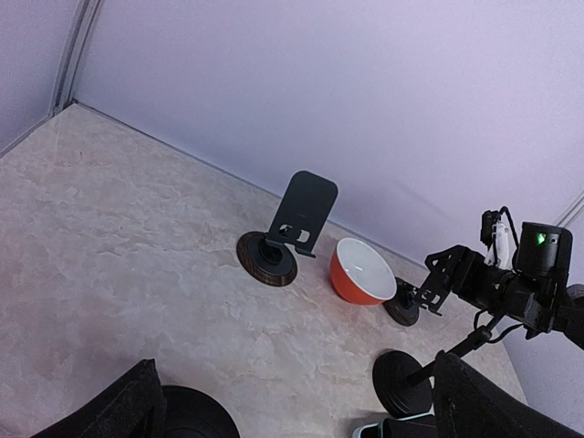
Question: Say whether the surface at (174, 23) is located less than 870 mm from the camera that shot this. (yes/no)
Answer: yes

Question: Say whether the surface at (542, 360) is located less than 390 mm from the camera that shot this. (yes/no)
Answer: no

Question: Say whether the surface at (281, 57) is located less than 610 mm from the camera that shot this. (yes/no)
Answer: yes

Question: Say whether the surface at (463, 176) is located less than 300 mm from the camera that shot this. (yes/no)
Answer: no

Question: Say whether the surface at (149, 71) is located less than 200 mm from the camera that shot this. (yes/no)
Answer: no

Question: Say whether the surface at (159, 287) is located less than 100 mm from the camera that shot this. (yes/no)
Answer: no

